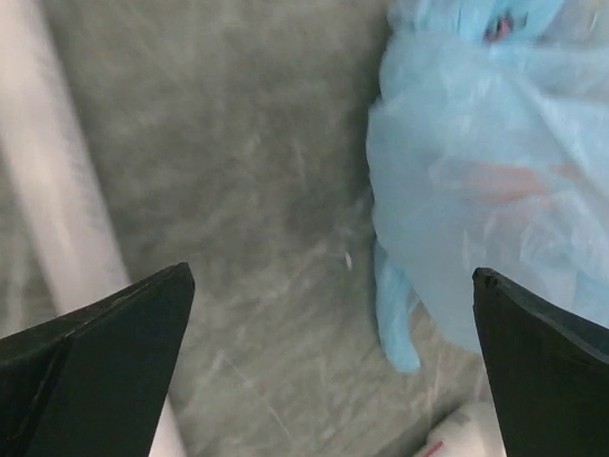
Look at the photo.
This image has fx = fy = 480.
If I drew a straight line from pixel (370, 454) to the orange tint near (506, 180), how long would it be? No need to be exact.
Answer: 18cm
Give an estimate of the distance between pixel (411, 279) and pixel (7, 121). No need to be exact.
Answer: 18cm
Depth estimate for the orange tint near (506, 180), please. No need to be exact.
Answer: 20cm
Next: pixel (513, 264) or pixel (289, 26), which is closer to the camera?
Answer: pixel (513, 264)
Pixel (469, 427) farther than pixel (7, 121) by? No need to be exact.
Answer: 13cm
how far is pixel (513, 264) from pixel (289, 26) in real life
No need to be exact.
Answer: 16cm
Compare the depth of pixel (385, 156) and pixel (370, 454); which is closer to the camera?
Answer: pixel (385, 156)
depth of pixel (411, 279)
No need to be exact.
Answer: 23cm
